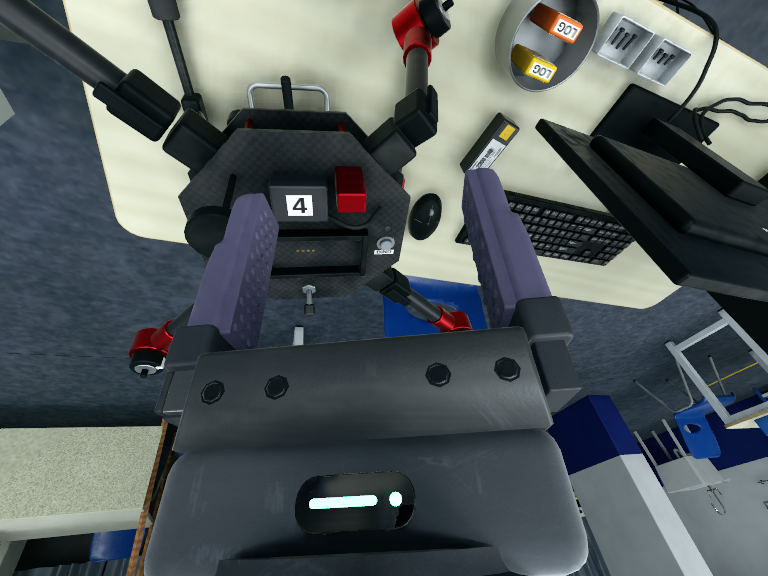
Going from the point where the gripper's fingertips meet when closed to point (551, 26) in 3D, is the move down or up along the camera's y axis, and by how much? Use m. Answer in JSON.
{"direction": "up", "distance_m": 0.274}

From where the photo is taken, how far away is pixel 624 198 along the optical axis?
0.378 metres

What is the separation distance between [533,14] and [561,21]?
0.177ft

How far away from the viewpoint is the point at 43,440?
224.1 cm

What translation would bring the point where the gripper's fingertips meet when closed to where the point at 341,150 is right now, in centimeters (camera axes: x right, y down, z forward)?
(-2.7, -7.5, 14.7)

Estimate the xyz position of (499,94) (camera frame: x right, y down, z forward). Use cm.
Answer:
(17.3, -28.9, 52.3)

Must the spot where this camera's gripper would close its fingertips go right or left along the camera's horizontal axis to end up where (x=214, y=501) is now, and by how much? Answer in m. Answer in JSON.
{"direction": "left", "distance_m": 0.021}

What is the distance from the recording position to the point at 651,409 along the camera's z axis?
15.495ft

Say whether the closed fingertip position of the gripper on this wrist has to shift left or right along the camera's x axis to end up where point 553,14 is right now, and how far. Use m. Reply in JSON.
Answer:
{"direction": "right", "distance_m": 0.204}

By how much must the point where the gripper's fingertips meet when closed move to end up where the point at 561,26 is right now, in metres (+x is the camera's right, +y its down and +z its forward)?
(0.214, -0.274, 0.284)

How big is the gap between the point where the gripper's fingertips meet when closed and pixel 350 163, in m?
0.172

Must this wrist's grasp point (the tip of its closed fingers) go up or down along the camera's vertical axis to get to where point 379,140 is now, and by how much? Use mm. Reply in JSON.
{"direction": "up", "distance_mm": 87}

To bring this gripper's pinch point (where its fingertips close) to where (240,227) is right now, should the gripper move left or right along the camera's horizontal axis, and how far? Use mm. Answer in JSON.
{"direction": "left", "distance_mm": 39}

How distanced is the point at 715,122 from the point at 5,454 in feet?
11.522

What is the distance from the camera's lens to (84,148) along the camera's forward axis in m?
1.207

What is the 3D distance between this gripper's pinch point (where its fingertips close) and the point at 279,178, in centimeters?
17.6

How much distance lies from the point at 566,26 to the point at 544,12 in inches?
1.40

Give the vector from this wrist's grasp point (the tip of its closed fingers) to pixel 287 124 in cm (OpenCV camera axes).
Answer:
(-7.2, -10.2, 16.0)

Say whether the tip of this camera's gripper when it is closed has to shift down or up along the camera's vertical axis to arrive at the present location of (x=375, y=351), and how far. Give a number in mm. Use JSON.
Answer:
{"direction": "down", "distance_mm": 45}

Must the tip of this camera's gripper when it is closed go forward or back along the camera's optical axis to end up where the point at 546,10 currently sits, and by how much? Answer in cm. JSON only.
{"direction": "forward", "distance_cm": 29.5}
